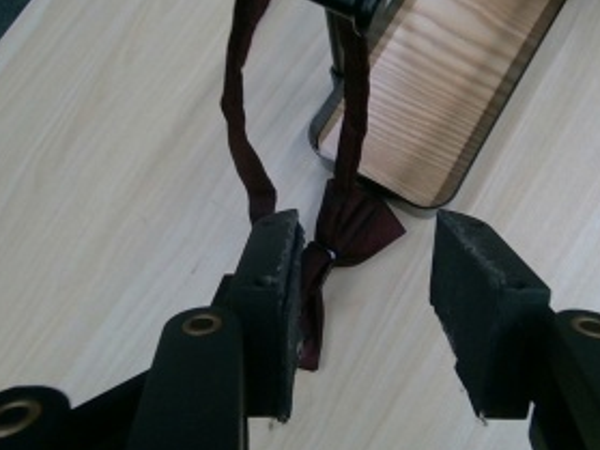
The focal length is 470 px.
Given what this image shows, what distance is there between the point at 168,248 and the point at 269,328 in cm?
26.2

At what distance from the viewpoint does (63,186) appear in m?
0.352

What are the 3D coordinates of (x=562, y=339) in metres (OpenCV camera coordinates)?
(0.038, 0.017, 0.066)

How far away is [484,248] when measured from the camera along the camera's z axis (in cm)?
8.5

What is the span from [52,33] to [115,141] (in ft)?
0.380

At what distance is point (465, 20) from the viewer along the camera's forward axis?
30.9cm

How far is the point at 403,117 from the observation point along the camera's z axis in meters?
0.303

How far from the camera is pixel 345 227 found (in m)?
0.291

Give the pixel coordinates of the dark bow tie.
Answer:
(345, 229)

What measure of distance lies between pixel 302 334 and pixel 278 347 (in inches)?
8.54

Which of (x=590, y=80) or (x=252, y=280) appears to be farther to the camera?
(x=590, y=80)

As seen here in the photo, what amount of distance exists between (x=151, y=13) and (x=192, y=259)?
7.84 inches

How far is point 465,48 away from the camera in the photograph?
30.5 centimetres

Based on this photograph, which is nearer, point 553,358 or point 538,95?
point 553,358

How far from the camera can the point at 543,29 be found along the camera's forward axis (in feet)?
0.978

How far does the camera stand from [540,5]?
0.301 metres

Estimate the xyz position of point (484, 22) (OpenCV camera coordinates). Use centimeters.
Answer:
(12.5, -13.7, 30.6)
